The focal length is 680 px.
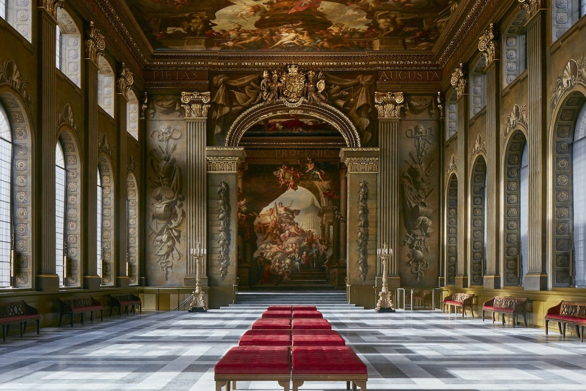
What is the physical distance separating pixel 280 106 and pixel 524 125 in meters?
12.4

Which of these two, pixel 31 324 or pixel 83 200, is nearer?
pixel 31 324

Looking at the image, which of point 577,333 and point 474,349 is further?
point 577,333

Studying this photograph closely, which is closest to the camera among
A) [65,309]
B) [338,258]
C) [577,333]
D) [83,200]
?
[577,333]

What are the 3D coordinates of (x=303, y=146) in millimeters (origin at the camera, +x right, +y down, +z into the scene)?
(612, -2925, 40594)

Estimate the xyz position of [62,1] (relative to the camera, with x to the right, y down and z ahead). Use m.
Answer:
(-6.45, -5.42, 19.06)

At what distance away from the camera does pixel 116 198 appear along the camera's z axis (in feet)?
83.2

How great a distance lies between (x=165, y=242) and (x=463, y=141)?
1290 cm

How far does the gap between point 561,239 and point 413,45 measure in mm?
13432

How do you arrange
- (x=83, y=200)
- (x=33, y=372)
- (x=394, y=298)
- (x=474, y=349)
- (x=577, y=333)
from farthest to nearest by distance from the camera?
(x=394, y=298)
(x=83, y=200)
(x=577, y=333)
(x=474, y=349)
(x=33, y=372)

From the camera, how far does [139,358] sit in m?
11.6

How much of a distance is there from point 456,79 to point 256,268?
62.0ft

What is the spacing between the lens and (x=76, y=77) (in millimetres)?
21688

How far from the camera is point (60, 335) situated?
1573cm

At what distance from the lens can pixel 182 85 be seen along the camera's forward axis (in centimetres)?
2934

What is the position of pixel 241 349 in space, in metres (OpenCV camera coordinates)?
(-0.63, 1.88, 8.32)

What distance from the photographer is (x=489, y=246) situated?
22562mm

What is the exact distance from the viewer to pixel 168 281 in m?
28.8

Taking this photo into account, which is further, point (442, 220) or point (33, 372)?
point (442, 220)

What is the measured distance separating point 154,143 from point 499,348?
1974cm

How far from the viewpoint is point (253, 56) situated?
95.8ft

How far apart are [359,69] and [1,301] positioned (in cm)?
1888

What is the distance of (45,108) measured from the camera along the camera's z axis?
59.7ft
